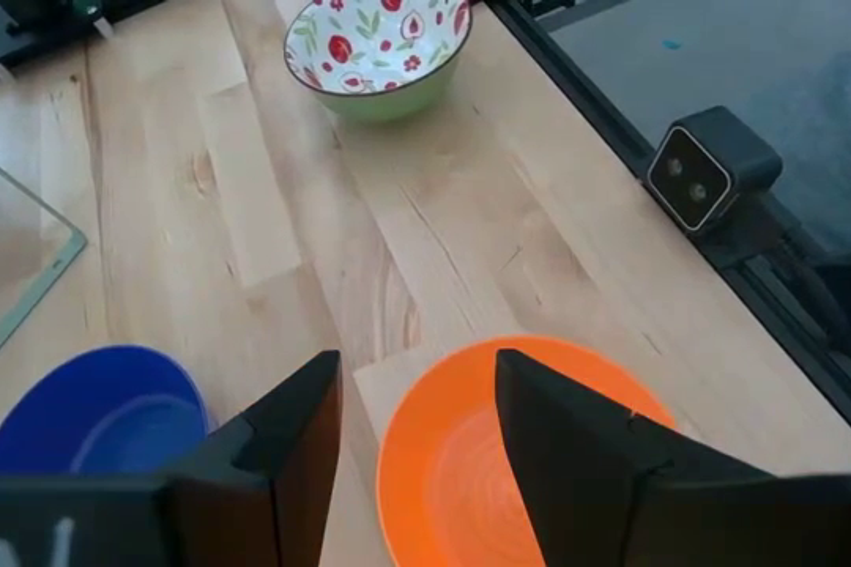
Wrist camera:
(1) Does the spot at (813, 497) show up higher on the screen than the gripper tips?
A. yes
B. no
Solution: B
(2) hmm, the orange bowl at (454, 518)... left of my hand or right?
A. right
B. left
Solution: A
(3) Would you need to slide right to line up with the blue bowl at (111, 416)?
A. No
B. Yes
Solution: A
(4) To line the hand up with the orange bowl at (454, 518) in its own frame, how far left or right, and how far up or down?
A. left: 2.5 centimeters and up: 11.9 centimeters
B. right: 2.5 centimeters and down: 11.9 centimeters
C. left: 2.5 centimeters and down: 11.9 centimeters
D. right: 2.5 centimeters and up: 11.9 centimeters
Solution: B
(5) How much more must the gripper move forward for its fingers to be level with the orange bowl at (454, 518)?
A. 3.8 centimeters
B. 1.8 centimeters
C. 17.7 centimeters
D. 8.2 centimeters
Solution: D
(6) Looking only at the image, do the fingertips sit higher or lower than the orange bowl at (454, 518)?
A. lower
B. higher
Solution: B
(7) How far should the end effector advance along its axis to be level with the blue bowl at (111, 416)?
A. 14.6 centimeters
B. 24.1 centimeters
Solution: A
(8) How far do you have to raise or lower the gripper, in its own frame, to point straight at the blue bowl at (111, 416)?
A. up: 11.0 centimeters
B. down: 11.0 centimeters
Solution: B
